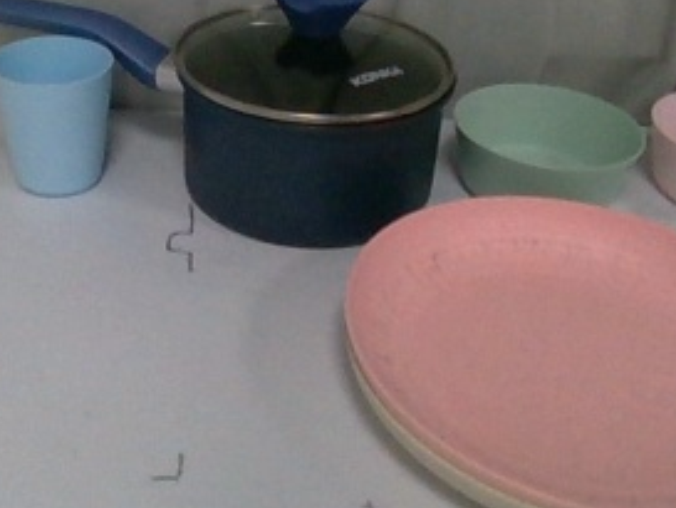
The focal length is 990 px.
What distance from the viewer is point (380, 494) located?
0.435m

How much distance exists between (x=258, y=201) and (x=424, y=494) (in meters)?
0.204

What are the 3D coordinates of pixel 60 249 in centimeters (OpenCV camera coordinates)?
(-16.1, -0.3, 56.3)

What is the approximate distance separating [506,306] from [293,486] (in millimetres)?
171

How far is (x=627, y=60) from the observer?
28.40 inches

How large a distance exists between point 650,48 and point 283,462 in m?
0.431

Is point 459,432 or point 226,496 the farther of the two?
point 459,432

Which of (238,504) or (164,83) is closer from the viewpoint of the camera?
(238,504)

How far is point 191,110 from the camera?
571 mm

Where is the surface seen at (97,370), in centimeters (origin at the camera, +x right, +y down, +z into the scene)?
(-11.8, 5.7, 48.1)

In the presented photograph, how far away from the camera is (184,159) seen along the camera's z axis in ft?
2.040

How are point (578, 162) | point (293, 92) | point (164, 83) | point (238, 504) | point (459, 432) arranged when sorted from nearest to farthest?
1. point (238, 504)
2. point (459, 432)
3. point (293, 92)
4. point (164, 83)
5. point (578, 162)

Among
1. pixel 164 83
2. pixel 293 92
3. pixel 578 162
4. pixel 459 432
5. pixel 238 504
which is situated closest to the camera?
pixel 238 504

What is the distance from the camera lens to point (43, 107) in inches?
22.22

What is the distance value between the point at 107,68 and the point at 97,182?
0.084 metres

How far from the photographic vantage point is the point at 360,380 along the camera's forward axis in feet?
1.502

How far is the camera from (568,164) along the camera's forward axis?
2.263 feet

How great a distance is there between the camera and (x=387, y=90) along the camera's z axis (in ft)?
1.843

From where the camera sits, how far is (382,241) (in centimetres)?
52.8

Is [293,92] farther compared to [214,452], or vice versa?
[293,92]

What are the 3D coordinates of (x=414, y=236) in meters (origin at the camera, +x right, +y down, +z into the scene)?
(0.040, -0.010, 0.547)

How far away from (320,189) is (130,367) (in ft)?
0.495

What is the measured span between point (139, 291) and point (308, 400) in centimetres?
12.2
